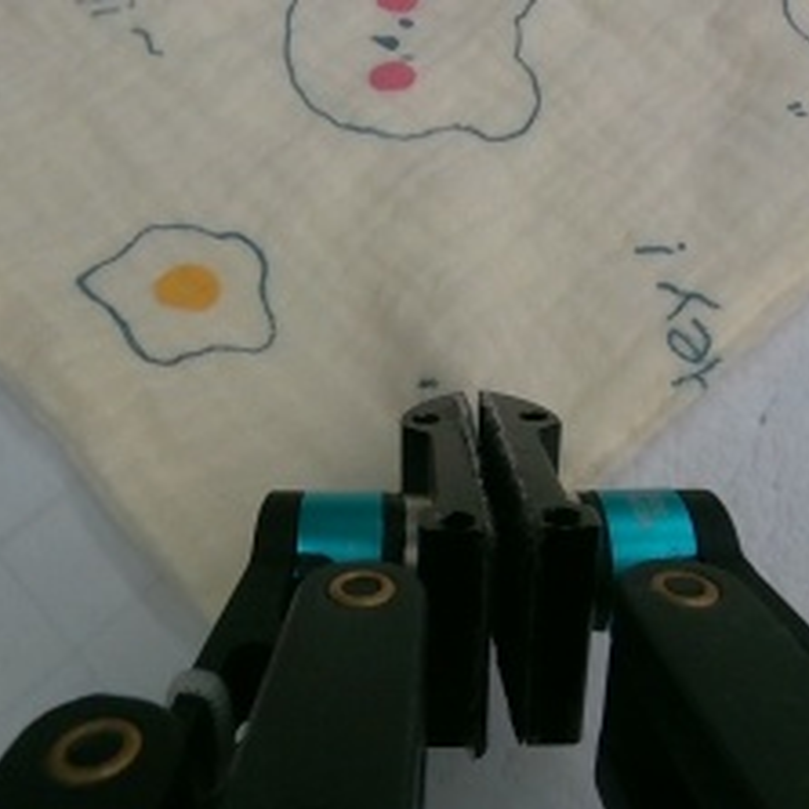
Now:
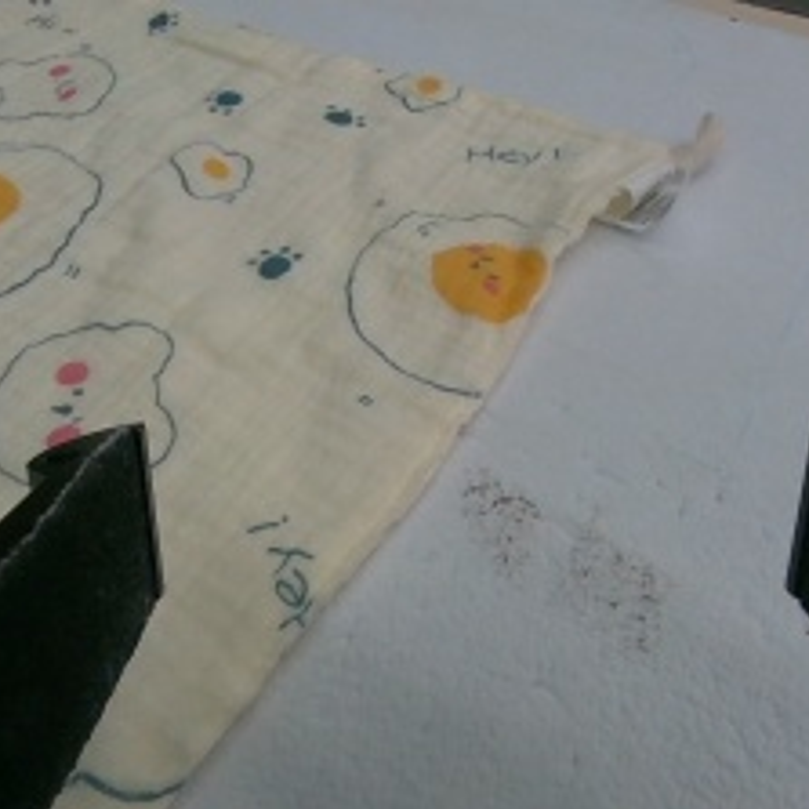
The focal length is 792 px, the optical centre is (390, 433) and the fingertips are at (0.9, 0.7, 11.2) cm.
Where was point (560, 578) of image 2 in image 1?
out of view
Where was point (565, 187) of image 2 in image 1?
out of view
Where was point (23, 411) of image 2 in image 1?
[335, 35]
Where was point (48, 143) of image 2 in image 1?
out of view
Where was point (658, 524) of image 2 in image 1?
out of view
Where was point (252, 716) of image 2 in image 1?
[627, 481]
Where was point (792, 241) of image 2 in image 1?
out of view
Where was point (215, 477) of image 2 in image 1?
[593, 171]
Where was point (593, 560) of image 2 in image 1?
out of view
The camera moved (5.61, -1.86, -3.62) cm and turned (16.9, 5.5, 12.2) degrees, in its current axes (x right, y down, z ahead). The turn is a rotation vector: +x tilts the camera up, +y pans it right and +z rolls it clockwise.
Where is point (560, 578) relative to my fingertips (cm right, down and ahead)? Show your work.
Same point in image 1: out of view, so can't triangulate
Estimated depth ≈ 16.8 cm
Right of the camera = (x - centre x) · depth / focal length = (560 - 390) · 16.8 / 792 = 3.6 cm
Down from the camera = (y - centre y) · depth / focal length = (578 - 433) · 16.8 / 792 = 3.1 cm
From the fingertips = (right, down, depth) - fingertips = (3.6, 3.1, 16.8) - (0.9, 0.7, 11.2) = (2.7, 2.4, 5.6) cm
Would closing now pinch that exact spot? no
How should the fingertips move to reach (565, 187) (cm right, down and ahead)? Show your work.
Same point in image 1: out of view, so can't triangulate
Estimated depth ≈ 26.2 cm
Right of the camera = (x - centre x) · depth / focal length = (565 - 390) · 26.2 / 792 = 5.8 cm
Down from the camera = (y - centre y) · depth / focal length = (187 - 433) · 26.2 / 792 = -8.1 cm
From the fingertips = (right, down, depth) - fingertips = (5.8, -8.1, 26.2) - (0.9, 0.7, 11.2) = (4.9, -8.8, 15.0) cm
Would closing now pinch that exact spot? no
